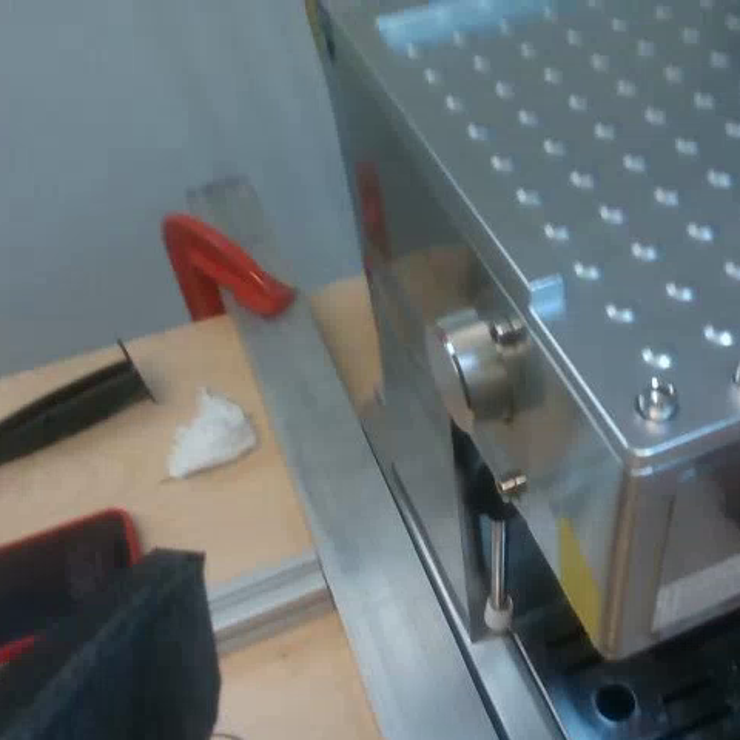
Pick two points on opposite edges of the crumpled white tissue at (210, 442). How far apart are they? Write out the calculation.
True span ≈ 5.7 cm
Opposite edges: (190, 476), (236, 403)
Span in the image = √((236 − 190)² + (476 − 403)²) = 86 px
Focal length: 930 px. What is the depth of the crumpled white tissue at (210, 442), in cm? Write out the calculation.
Distance from the camera = focal length × true span / span in the image = 930 × 5.7 / 86 = 61.6 cm
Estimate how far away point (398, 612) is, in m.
0.496
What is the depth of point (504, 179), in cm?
28.6
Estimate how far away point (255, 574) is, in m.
0.543
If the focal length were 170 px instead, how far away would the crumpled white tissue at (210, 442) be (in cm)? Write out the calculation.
Distance from the camera = focal length × true span / span in the image = 170 × 5.7 / 86 = 11.3 cm
